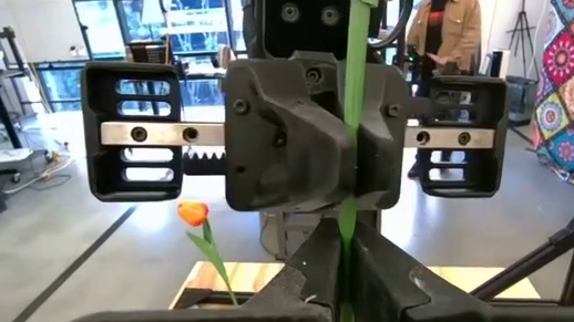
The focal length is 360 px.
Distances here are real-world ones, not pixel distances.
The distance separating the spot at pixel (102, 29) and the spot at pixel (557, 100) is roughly 5.41 metres.
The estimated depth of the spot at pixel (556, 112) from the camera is 2.88 metres.
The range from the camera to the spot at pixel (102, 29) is 5.08 metres.
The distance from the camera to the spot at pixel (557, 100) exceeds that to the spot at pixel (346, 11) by 2.70 metres.
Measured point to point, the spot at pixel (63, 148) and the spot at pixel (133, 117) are 5.04 metres apart.
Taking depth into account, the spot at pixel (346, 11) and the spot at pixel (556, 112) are 3.54 metres apart.
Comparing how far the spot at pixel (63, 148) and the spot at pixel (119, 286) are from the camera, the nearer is the spot at pixel (119, 286).
